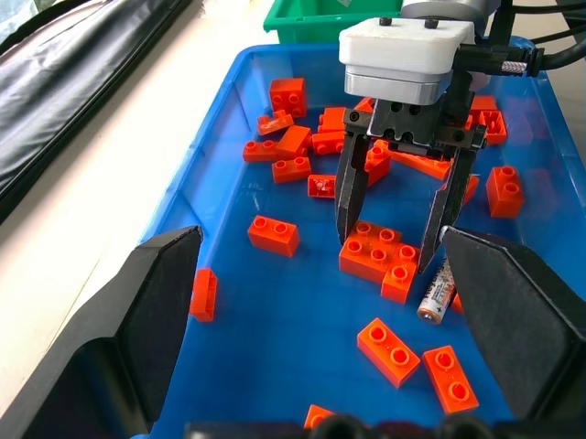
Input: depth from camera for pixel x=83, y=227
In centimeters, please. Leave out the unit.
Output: 27.7
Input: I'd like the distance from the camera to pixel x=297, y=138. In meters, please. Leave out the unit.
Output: 0.284
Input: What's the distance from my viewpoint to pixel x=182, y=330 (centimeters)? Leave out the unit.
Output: 8.4
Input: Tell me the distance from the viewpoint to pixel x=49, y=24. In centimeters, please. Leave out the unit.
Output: 52.8
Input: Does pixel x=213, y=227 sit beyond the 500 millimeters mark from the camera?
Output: no
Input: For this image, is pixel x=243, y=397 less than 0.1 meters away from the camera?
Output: no
